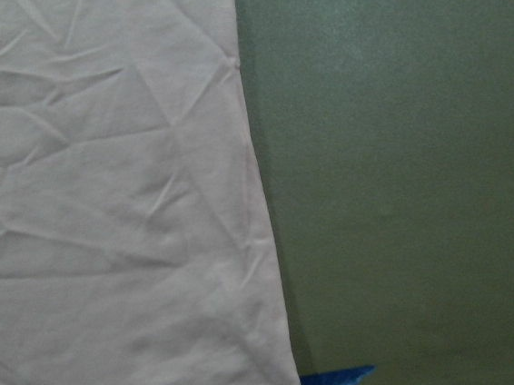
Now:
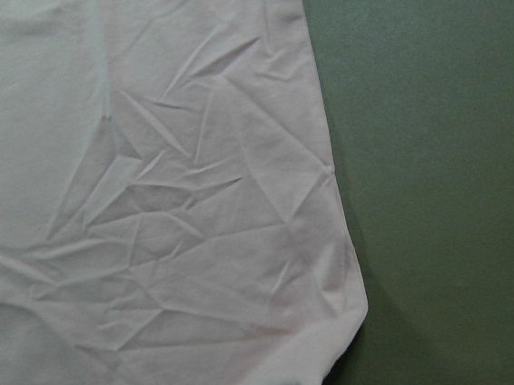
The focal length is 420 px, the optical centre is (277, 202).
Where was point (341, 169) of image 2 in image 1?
[249, 65]
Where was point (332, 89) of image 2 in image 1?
out of view
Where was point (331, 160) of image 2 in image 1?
[235, 51]
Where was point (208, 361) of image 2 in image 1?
[60, 299]
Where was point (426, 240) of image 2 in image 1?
[346, 156]
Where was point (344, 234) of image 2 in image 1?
[246, 143]
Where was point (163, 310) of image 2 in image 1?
[8, 231]
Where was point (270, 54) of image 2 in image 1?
out of view
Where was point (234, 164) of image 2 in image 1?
[115, 52]
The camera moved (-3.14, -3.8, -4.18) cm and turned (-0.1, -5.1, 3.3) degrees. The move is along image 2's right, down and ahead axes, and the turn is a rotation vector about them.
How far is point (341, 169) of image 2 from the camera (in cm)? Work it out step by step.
In image 1: (249, 65)
Lens distortion: small
Without the rotation = (249, 65) rotated by (0.1, 5.1, -3.3) degrees = (279, 65)
Shift in y = 65 − 169 = -104 px
Pixels from centre = 65 − 202 = -137 px
Depth = (focal length × move down − pixels from centre × move ahead) / shift = (420 × (-3.8) − (-137) × (-4.18)) / (-104) = (-1596 − 572.66) / (-104) = -2168.66 / (-104) = 20.9 cm
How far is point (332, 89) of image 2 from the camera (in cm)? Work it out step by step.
In image 1: out of view, so can't triangulate
Estimated depth ≈ 21.4 cm
